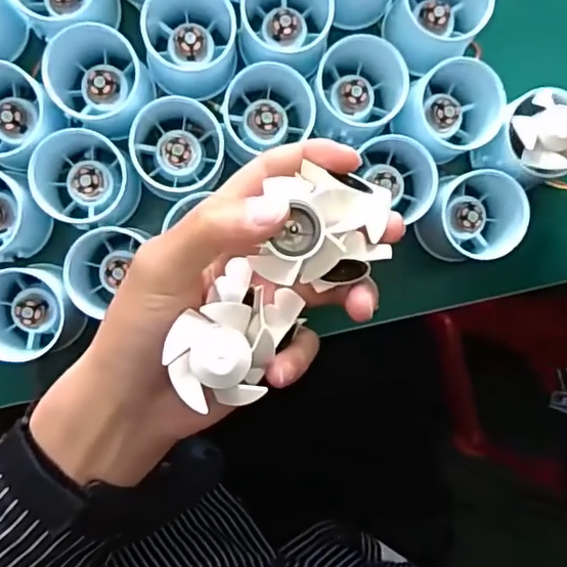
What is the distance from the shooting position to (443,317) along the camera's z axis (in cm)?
106.5

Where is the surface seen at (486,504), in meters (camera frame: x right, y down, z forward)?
(0.284, 0.309, 0.842)

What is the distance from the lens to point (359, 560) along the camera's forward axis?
1.771 ft

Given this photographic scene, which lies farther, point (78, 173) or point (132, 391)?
point (78, 173)

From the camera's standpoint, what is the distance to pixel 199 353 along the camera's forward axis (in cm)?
23.7

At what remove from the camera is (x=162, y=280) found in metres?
0.235

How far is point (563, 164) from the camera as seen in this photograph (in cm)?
33.7

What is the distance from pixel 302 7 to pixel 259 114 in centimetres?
7.7

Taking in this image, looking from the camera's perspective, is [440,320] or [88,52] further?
[440,320]

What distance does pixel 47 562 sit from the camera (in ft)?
0.931

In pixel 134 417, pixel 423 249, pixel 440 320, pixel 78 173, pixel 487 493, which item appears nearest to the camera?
pixel 134 417

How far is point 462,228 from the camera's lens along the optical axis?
369 mm

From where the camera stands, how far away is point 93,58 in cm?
36.5

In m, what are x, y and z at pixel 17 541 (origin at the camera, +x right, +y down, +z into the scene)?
(-0.124, 0.120, 0.280)

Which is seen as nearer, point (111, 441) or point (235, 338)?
point (235, 338)

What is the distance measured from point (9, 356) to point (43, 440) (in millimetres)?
75

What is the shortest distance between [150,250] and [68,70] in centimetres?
18.1

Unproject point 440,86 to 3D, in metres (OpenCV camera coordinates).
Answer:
(0.099, -0.125, 0.381)

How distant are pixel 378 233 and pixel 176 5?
7.86 inches

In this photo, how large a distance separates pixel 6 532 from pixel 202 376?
132 millimetres

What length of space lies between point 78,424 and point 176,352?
6.9cm

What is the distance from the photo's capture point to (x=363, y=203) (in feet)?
0.850

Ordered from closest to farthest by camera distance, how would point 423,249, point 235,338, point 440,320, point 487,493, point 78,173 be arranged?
point 235,338 < point 78,173 < point 423,249 < point 487,493 < point 440,320
